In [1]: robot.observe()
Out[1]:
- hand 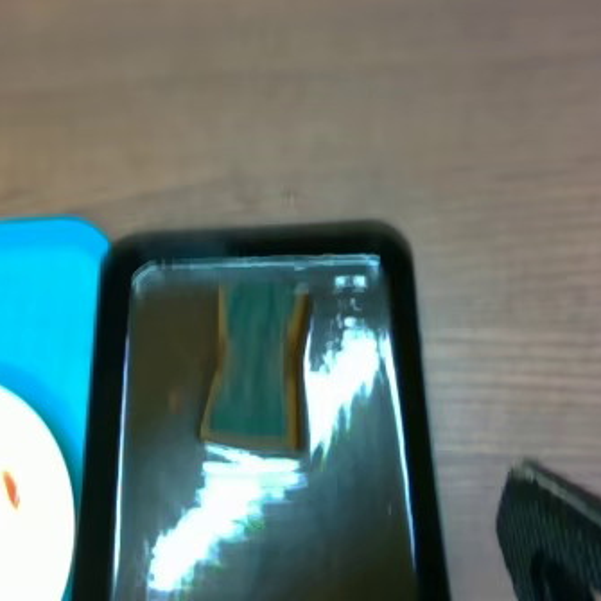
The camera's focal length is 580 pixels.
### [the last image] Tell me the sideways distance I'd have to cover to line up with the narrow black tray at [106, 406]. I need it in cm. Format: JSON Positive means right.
{"right_cm": -7.0}

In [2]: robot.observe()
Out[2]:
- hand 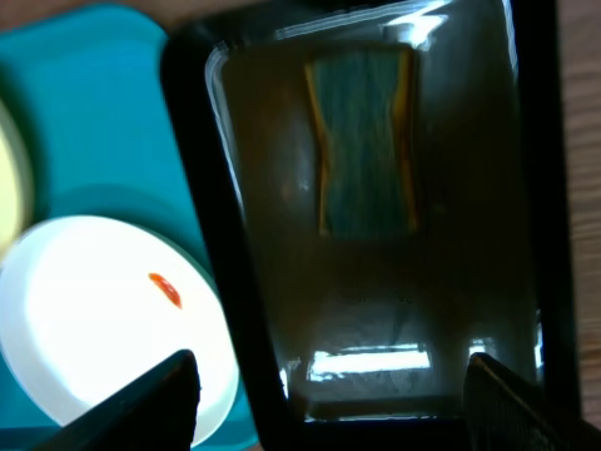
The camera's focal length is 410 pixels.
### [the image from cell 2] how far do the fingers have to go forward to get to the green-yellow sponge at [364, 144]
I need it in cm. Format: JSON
{"answer_cm": 15.9}

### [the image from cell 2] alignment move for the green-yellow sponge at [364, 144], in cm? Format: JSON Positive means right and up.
{"right_cm": 1.9, "up_cm": 1.6}

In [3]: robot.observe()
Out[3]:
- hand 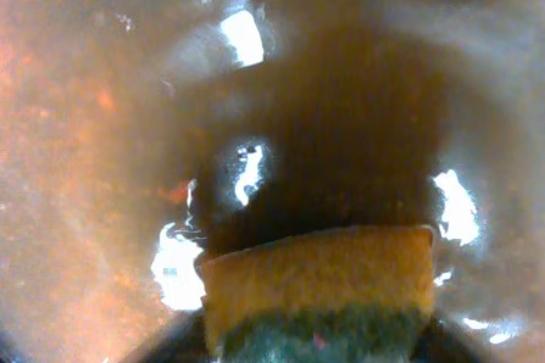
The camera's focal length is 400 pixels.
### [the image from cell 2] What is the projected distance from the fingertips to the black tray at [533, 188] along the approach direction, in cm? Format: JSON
{"answer_cm": 14.1}

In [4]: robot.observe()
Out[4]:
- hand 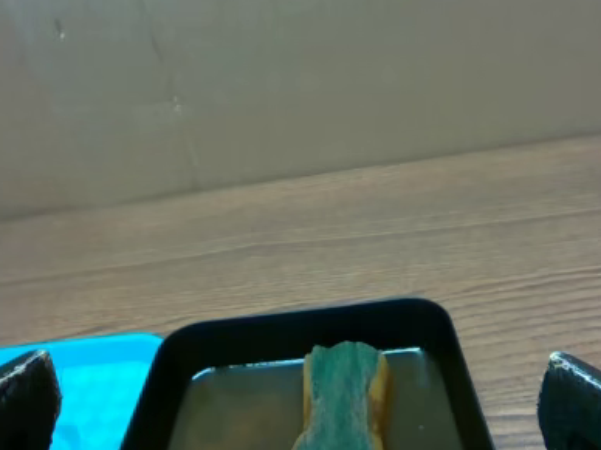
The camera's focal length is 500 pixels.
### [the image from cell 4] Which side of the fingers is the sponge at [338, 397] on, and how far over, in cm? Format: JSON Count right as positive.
{"right_cm": 2.3}

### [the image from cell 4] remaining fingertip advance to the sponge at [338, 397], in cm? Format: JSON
{"answer_cm": 13.4}

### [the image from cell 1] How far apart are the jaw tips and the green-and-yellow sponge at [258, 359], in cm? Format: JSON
{"answer_cm": 27.8}

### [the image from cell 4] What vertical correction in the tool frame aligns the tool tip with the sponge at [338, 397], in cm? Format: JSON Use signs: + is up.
{"up_cm": -14.7}

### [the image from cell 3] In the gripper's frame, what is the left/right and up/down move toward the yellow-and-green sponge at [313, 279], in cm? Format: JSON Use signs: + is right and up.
{"right_cm": 0.1, "up_cm": 1.8}

